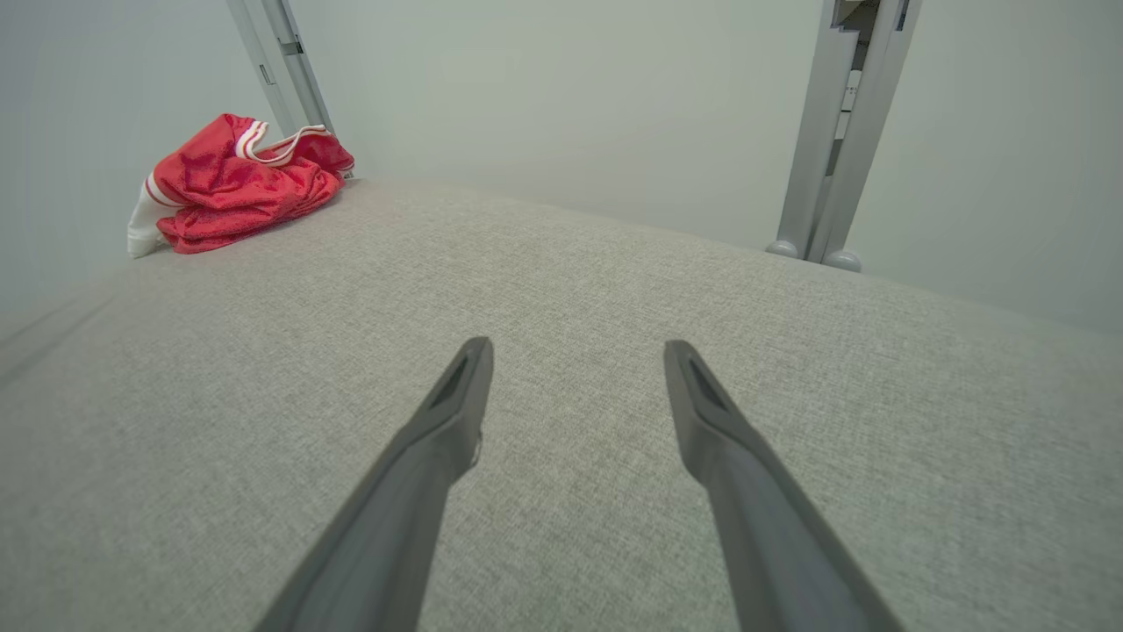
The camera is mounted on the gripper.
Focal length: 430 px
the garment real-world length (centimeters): 18.9
